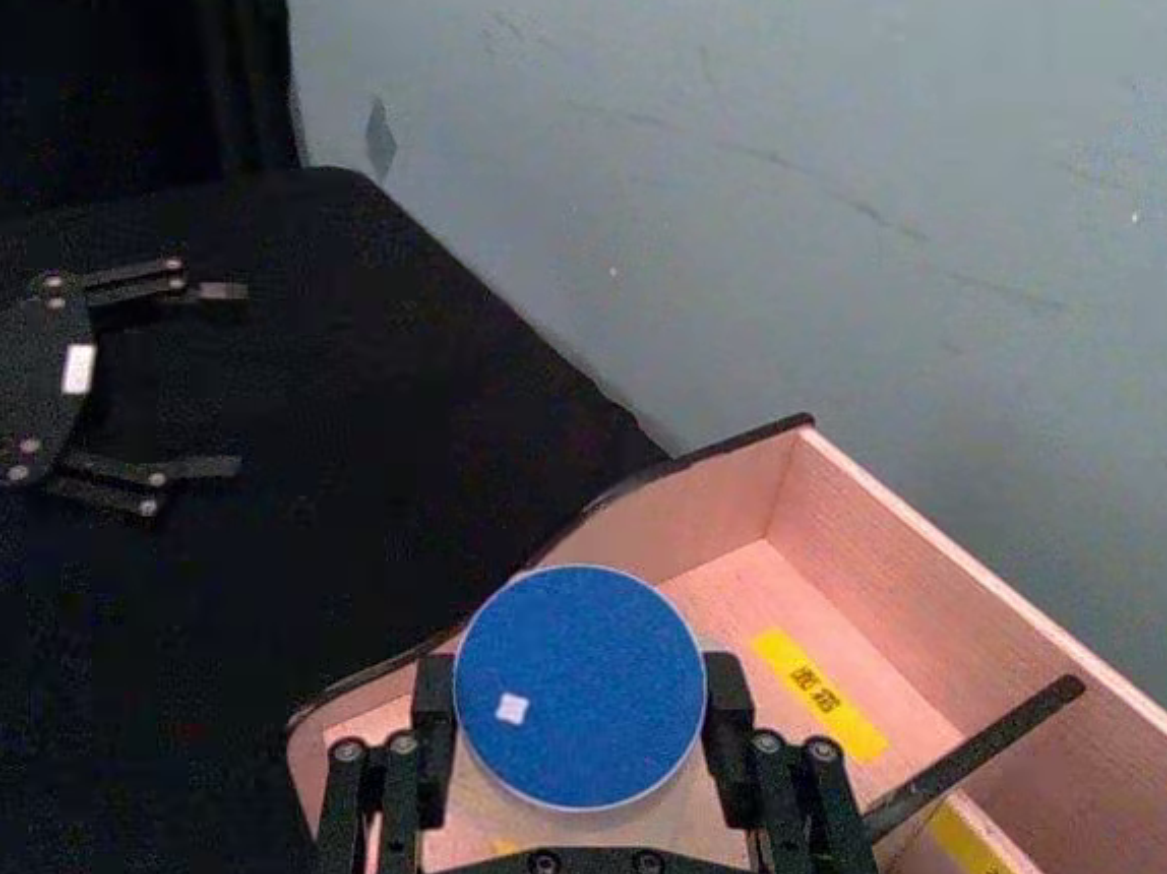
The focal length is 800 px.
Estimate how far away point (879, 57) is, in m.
0.288
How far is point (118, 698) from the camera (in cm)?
33.0
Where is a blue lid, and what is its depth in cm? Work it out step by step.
Pixel: (558, 740)
Edges: (456, 688), (704, 688)
Size in the image = 704 − 456 = 248 px
True size ≈ 4.6 cm
Depth = focal length × true size ÷ size in the image = 800 × 4.6 ÷ 248 = 14.8 cm
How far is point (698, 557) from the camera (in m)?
0.288
